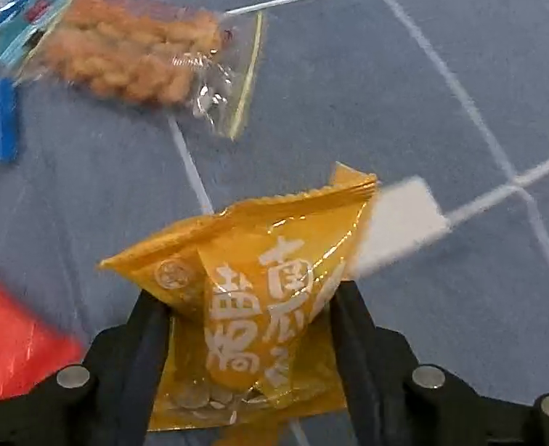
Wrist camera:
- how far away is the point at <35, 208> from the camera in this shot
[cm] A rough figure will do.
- About 15 cm.
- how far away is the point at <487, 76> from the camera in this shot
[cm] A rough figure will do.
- About 19 cm.
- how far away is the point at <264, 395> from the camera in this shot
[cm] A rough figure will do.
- About 11 cm.
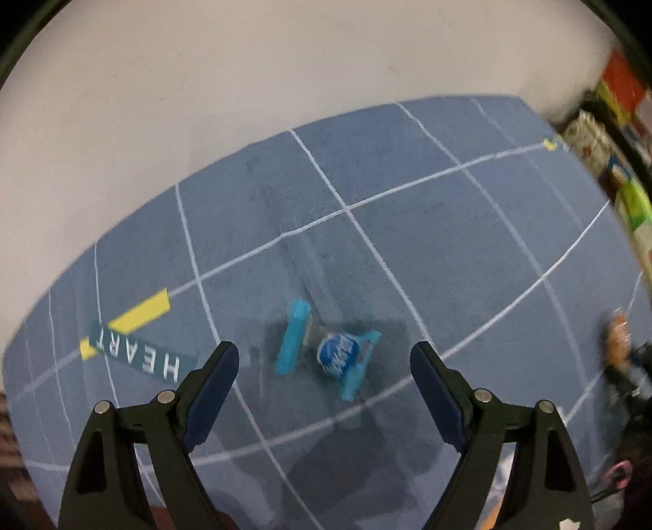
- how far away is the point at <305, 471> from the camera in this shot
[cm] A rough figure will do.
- About 12 cm.
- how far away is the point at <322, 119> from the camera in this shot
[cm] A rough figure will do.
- About 22 cm.
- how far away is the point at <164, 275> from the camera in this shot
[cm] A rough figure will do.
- About 17 cm.
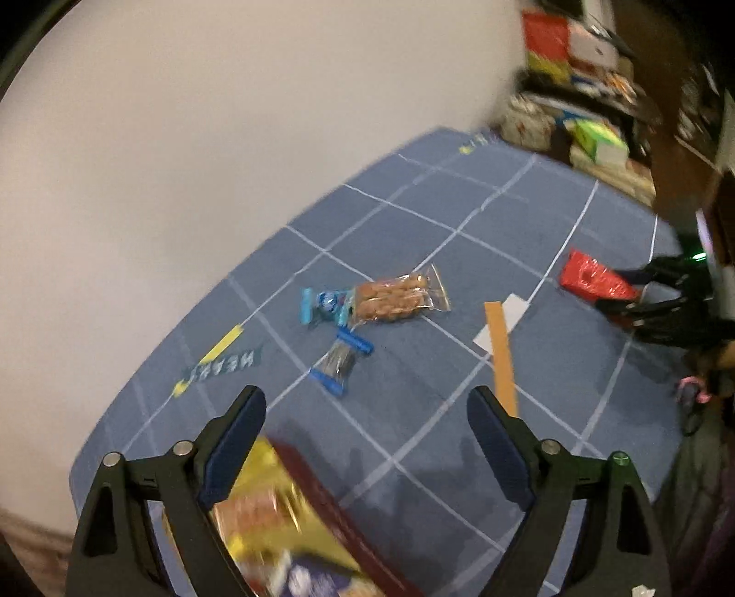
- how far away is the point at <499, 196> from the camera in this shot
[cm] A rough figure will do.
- About 36 cm.
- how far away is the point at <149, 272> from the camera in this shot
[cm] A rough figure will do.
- About 32 cm.
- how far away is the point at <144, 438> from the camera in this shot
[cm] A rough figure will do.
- About 29 cm.
